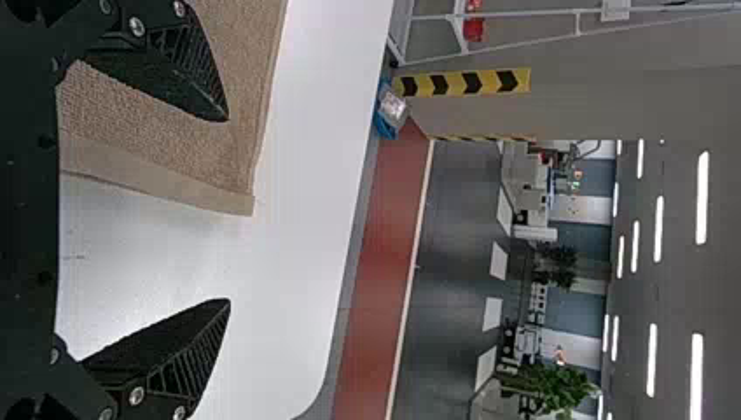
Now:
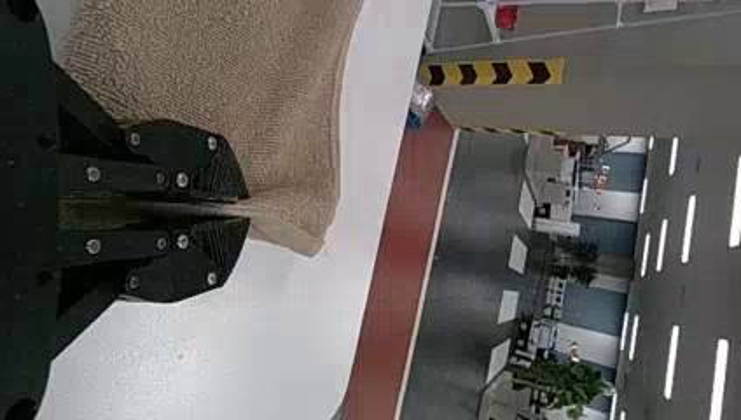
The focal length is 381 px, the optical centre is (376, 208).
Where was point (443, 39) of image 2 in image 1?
[414, 52]
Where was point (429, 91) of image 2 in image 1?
[402, 102]
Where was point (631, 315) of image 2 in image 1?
[611, 317]
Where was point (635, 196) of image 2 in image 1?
[607, 201]
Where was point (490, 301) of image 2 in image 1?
[474, 309]
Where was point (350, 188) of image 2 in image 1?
[319, 177]
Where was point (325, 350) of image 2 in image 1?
[300, 339]
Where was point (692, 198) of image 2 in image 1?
[660, 200]
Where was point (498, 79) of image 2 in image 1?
[469, 89]
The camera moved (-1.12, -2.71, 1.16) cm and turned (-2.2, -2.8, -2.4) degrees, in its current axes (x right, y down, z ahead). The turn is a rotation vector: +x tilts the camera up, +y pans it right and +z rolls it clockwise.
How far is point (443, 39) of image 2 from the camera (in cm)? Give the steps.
Match in image 1: (414, 52)
Lens distortion: small
Corrected for the turn = (414, 52) rotated by (2.2, 2.8, 2.4) degrees = (441, 36)
Parallax in y = 36 - 39 = -3 px, too small to triangulate
Depth ≈ 219.8 cm
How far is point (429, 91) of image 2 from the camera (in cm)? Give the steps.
Match in image 1: (402, 102)
Lens distortion: small
Corrected for the turn = (402, 102) rotated by (2.2, 2.8, 2.4) degrees = (426, 87)
Parallax in y = 87 - 91 = -4 px, too small to triangulate
Depth ≈ 209.1 cm
